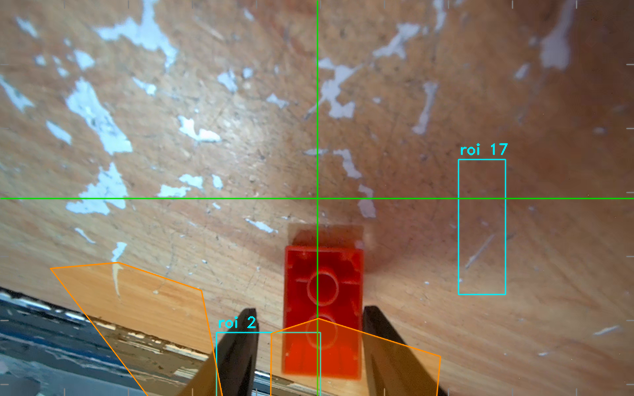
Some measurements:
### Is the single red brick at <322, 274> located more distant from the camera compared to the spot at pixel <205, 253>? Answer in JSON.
{"result": false}

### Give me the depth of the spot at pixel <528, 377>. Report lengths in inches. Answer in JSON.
{"result_in": 6.4}

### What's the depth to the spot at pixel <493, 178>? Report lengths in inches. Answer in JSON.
{"result_in": 3.1}

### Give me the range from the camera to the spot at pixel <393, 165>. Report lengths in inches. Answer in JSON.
{"result_in": 3.1}

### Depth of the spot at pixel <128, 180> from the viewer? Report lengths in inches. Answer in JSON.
{"result_in": 3.5}

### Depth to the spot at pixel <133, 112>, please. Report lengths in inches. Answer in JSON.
{"result_in": 2.9}

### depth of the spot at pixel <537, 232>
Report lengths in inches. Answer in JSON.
{"result_in": 3.6}

